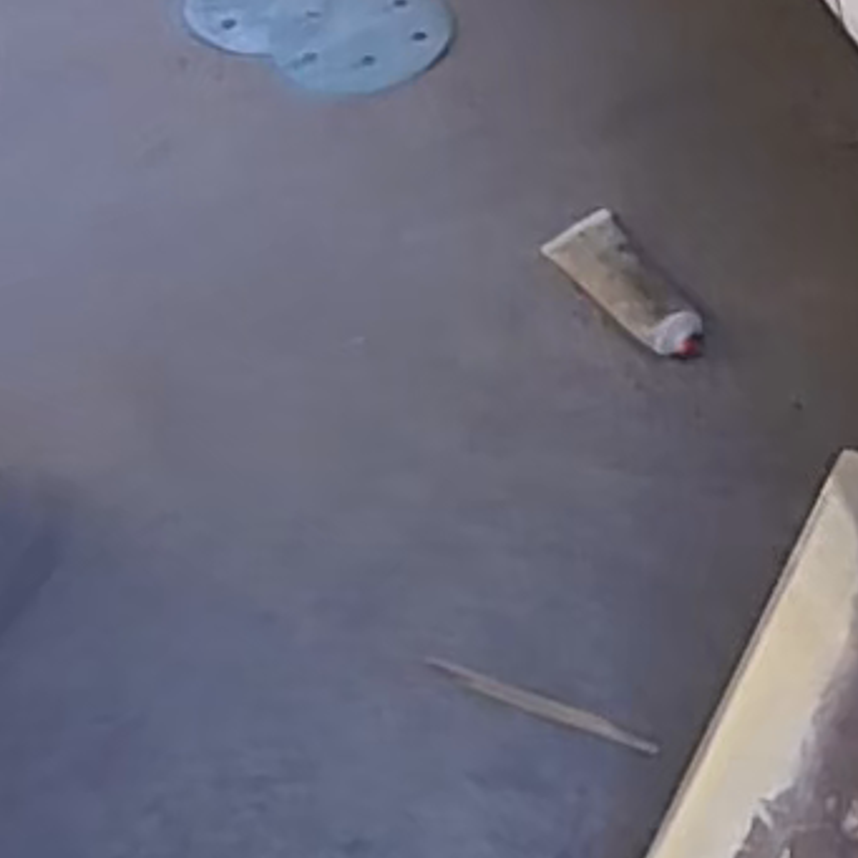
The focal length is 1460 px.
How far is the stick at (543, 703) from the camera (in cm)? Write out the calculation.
Edges: (427, 666), (659, 750)
Actual size ≈ 11.2 cm
Apparent size = √((659 - 427)² + (750 - 666)²) = 247 px
Depth = focal length × actual size / apparent size = 1460 × 11.2 / 247 = 66.2 cm
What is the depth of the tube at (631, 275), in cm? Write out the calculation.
Edges: (568, 226), (698, 352)
Actual size ≈ 10.0 cm
Apparent size = √((698 - 568)² + (352 - 226)²) = 181 px
Depth = focal length × actual size / apparent size = 1460 × 10.0 / 181 = 80.7 cm
